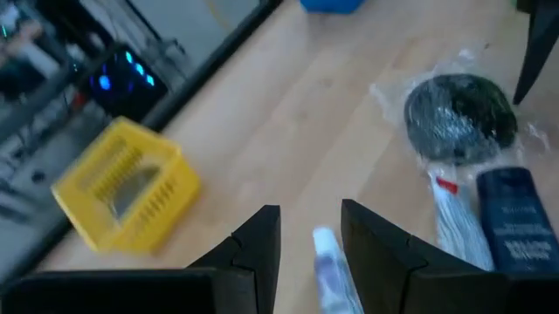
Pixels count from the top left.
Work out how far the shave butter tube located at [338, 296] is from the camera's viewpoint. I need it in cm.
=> About 17.5 cm
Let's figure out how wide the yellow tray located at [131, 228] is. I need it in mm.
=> About 114 mm
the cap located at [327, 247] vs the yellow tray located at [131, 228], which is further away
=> The yellow tray
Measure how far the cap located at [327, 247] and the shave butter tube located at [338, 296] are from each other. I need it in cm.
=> About 3.3 cm
